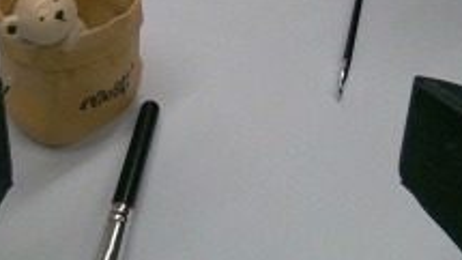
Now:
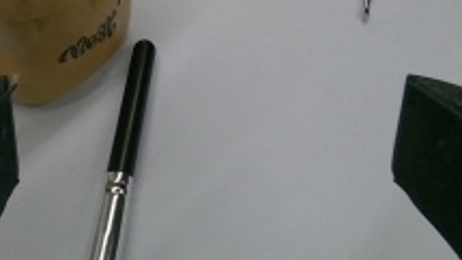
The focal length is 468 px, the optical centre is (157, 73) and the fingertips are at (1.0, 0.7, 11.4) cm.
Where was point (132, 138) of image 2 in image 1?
[135, 176]
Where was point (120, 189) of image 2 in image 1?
[122, 217]
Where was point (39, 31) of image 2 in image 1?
[69, 80]
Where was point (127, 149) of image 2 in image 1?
[131, 184]
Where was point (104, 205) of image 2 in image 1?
[107, 230]
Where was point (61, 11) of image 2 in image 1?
[88, 65]
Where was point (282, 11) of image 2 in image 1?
[269, 87]
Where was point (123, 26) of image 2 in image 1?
[134, 87]
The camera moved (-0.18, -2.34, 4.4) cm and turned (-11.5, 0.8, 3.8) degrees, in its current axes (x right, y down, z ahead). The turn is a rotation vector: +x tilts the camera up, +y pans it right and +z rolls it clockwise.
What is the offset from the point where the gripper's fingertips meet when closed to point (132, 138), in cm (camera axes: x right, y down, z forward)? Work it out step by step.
In image 1: (135, 176)
Lens distortion: small
Corrected for the turn = (135, 176) rotated by (11.5, -0.8, -3.8) degrees = (133, 82)
Shift in y = 82 - 138 = -56 px
Pixels from centre = 82 - 73 = 9 px
Depth = (focal length * move down - pixels from centre * move ahead) / shift = (468 * (-2.34) - 9 * 4.4) / (-56) = (-1095.12 - 39.6) / (-56) = -1134.72 / (-56) = 20.3 cm
Right of the camera = (x - centre x) * depth / focal length = (132 - 157) * 20.3 / 468 = -1.1 cm
Down from the camera = (y - centre y) * depth / focal length = (138 - 73) * 20.3 / 468 = 2.8 cm
From the fingertips = (right, down, depth) - fingertips = (-1.1, 2.8, 20.3) - (1.0, 0.7, 11.4) = (-2.1, 2.1, 8.9) cm
Would the fingertips close on that exact spot? no
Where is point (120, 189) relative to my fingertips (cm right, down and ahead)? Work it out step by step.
In image 1: (122, 217)
Lens distortion: small
Corrected for the turn = (122, 217) rotated by (11.5, -0.8, -3.8) degrees = (123, 121)
Shift in y = 121 - 189 = -68 px
Pixels from centre = 121 - 73 = 48 px
Depth = (focal length * move down - pixels from centre * move ahead) / shift = (468 * (-2.34) - 48 * 4.4) / (-68) = (-1095.12 - 211.2) / (-68) = -1306.32 / (-68) = 19.2 cm
Right of the camera = (x - centre x) * depth / focal length = (120 - 157) * 19.2 / 468 = -1.5 cm
Down from the camera = (y - centre y) * depth / focal length = (189 - 73) * 19.2 / 468 = 4.8 cm
From the fingertips = (right, down, depth) - fingertips = (-1.5, 4.8, 19.2) - (1.0, 0.7, 11.4) = (-2.5, 4.1, 7.8) cm
Would the fingertips close on that exact spot? no
